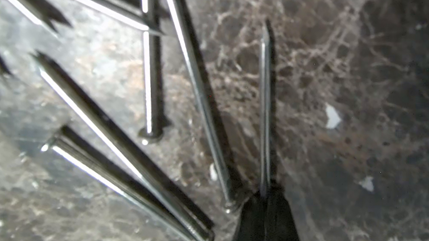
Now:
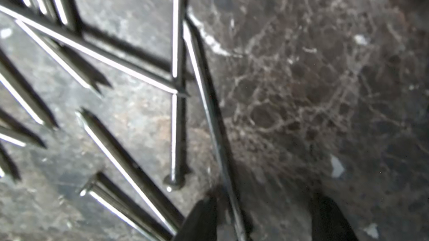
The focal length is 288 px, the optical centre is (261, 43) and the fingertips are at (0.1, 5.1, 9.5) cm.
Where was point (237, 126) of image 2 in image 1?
[221, 72]
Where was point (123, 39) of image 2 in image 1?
out of view
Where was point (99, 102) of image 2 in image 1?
[57, 44]
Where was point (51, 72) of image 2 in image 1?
out of view
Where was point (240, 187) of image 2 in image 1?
[226, 140]
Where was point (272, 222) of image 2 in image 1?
[261, 177]
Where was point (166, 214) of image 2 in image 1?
[144, 170]
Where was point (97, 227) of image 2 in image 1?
[67, 187]
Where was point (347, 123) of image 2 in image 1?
[345, 68]
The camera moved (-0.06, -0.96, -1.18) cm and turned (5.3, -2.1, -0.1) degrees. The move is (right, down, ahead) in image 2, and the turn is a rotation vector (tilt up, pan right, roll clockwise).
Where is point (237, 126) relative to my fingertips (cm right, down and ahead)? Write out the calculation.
In image 1: (221, 72)
Lens distortion: small, but non-square pixels can throw off triangulation
Estimated depth: about 9.0 cm
Right of the camera: about -0.7 cm
Down from the camera: about 2.4 cm
Offset = (right, down, depth) - fingertips = (-0.7, 2.4, 9.0) - (0.1, 5.1, 9.5) = (-0.8, -2.7, -0.5) cm
Between the fingers? no
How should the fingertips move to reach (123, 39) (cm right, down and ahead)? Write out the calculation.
In image 1: out of view, so can't triangulate
Estimated depth: about 8.2 cm
Right of the camera = (x - centre x) * depth / focal length = (123 - 261) * 8.2 / 288 = -3.9 cm
Down from the camera = (y - centre y) * depth / focal length = (39 - 43) * 8.2 / 288 = -0.1 cm
Offset = (right, down, depth) - fingertips = (-3.9, -0.1, 8.2) - (0.1, 5.1, 9.5) = (-4.0, -5.2, -1.3) cm
Between the fingers? no
